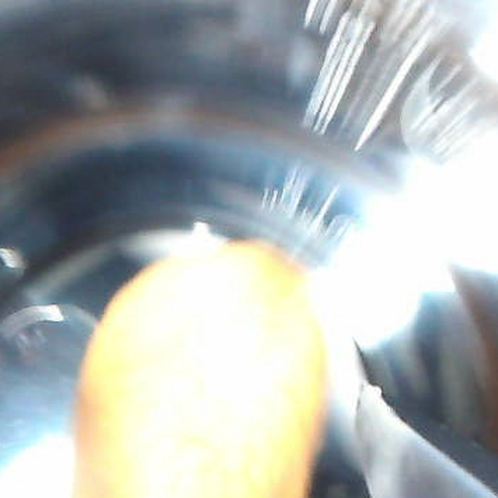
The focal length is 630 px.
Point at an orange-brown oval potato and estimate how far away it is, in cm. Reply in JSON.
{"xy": [202, 382], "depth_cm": 12.3}
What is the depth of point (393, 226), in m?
0.19
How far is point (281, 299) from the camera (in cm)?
13.5
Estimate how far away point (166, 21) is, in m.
0.15
